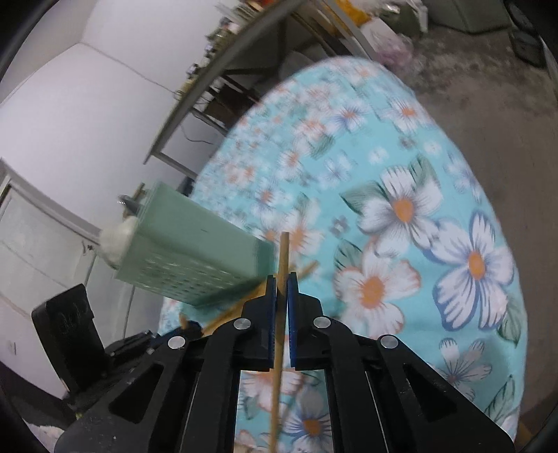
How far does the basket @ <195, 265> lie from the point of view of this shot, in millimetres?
Approximately 182 millimetres.
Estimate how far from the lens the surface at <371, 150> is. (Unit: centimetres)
Approximately 18.0 centimetres.
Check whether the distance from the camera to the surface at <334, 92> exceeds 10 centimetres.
Yep.
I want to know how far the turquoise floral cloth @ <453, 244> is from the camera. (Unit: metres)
Approximately 0.102 metres.
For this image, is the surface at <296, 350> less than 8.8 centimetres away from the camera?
Yep.
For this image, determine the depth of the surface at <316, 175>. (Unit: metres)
Approximately 0.224 metres.
